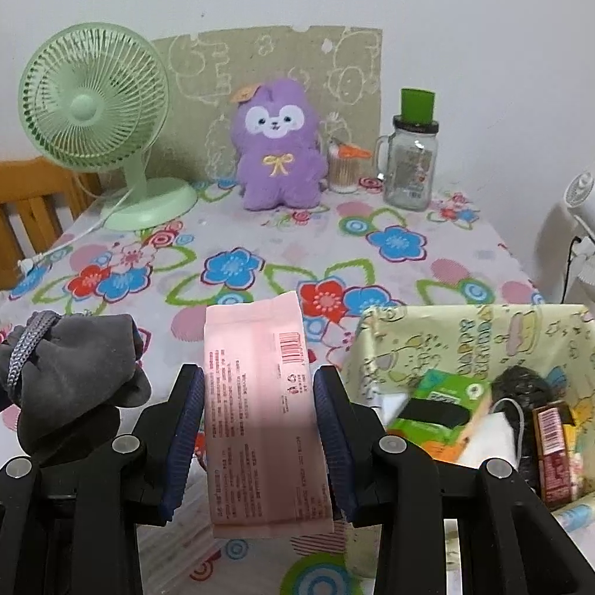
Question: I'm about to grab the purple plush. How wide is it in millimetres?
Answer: about 127mm

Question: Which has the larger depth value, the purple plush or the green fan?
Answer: the purple plush

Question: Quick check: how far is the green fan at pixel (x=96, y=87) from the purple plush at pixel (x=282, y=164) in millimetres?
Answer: about 287mm

